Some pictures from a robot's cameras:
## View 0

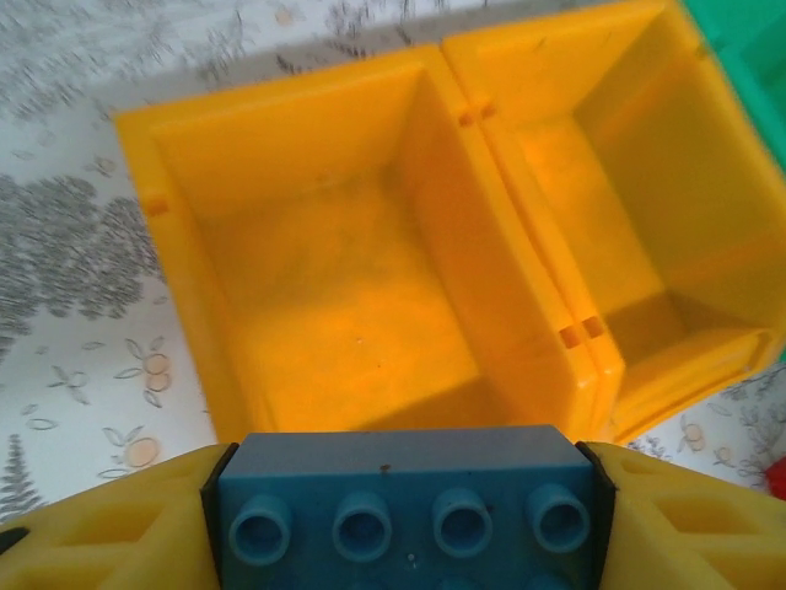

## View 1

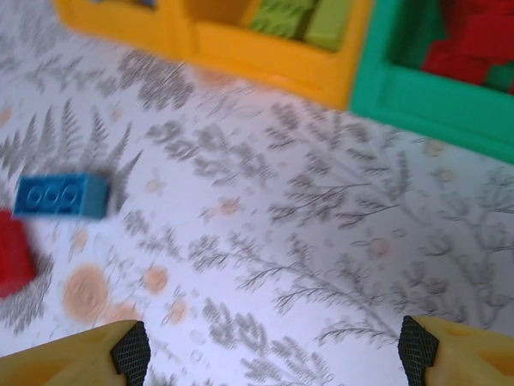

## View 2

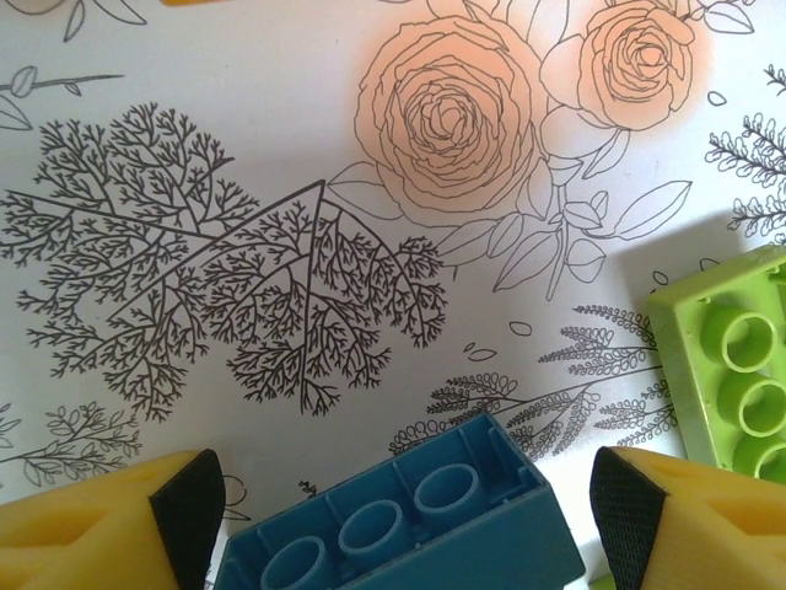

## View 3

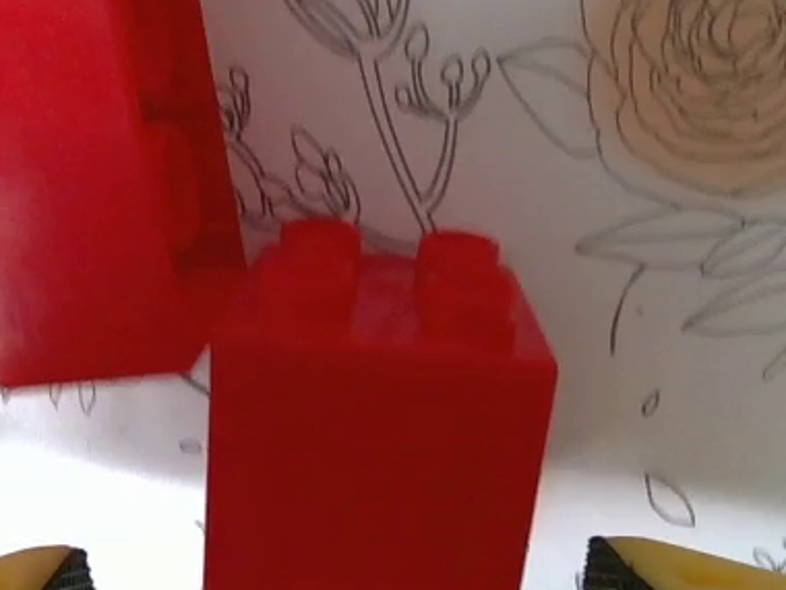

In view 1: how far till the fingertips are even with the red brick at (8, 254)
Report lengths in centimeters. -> 13.7 centimeters
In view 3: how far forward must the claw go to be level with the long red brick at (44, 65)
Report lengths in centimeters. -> 0.7 centimeters
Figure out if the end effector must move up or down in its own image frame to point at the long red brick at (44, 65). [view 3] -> up
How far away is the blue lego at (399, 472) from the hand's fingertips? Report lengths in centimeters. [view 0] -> 2.1 centimeters
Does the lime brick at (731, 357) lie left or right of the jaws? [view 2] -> right
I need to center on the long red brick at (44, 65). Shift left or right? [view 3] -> left
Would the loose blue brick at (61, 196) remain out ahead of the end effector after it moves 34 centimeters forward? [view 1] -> no
